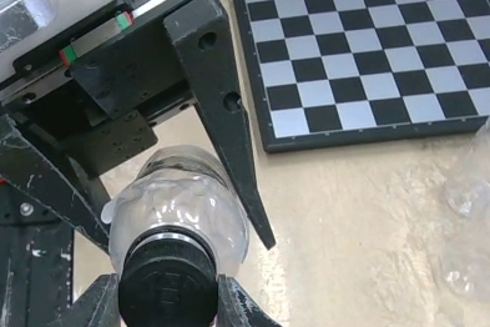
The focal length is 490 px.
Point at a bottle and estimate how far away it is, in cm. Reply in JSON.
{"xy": [180, 235], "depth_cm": 15.4}
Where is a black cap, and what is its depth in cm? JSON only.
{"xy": [168, 281], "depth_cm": 13.7}
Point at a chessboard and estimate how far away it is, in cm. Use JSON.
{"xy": [377, 41], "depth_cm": 56.6}
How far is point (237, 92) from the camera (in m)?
0.202
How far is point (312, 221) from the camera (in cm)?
49.1
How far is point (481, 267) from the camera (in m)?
0.437
